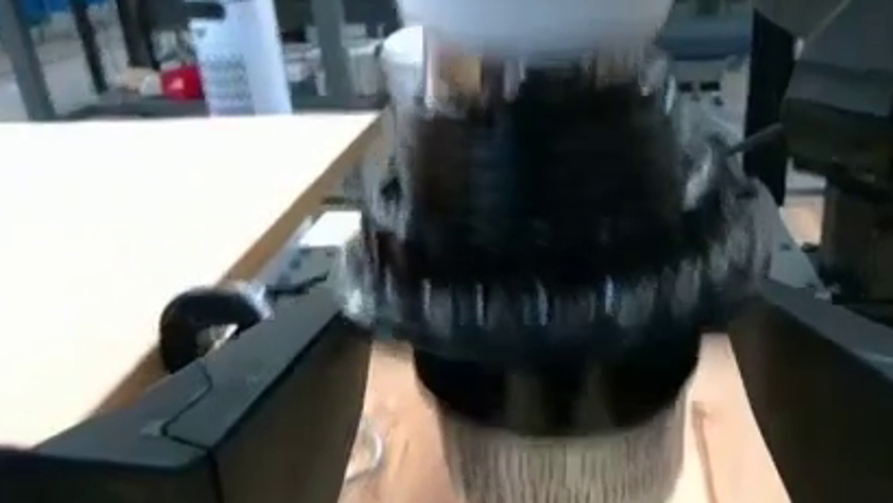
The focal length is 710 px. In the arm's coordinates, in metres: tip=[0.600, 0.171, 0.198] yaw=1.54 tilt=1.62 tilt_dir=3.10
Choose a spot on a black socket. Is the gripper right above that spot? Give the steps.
Black socket: at (536, 238)
Where the gripper would land: below the picture
Offset right in the picture ≈ -0.003 m
Offset up in the picture ≈ -0.024 m, ignoring height (the point only appears above the landing spot because of the viewpoint)
Picture right, in the arm's axes = (cos(yaw), sin(yaw)) = (cos(1.54), sin(1.54)) = (0.031, 1.000)
Picture up, in the arm's axes = (-sin(yaw), cos(yaw)) = (-1.000, 0.031)
Move = offset right × picture right + offset up × picture up = -0.003 × (0.031, 1.000) + (-0.024) × (-1.000, 0.031) = (0.024, -0.004) m
Goal = tip + move = (0.600, 0.171) + (0.024, -0.004) = (0.624, 0.167) m
Length of the move = √(0.024² + (-0.004)²) = 0.024 m
Lined up (within 0.02 m)? 0.024 ≥ 0.02, so no
